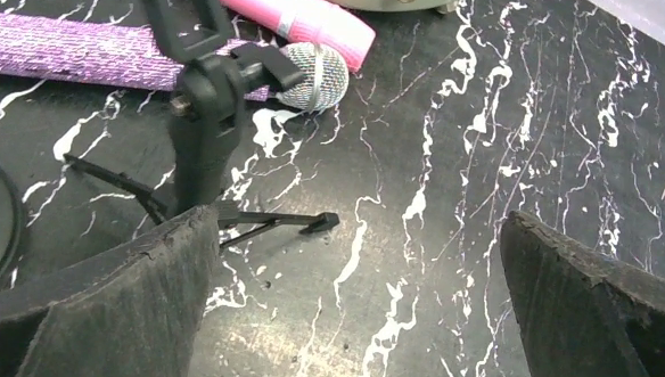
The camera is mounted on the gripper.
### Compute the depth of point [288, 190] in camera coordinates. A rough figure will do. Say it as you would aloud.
Thirty-five centimetres.

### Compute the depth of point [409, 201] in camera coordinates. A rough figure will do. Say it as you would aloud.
Thirty-seven centimetres.

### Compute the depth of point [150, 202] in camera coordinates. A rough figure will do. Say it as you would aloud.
Thirty-two centimetres.

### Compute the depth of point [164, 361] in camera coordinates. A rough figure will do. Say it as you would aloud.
Twelve centimetres.

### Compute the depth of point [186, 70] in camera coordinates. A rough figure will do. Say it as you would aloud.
Thirteen centimetres.

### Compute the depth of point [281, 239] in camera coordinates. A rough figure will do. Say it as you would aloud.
Thirty-three centimetres.

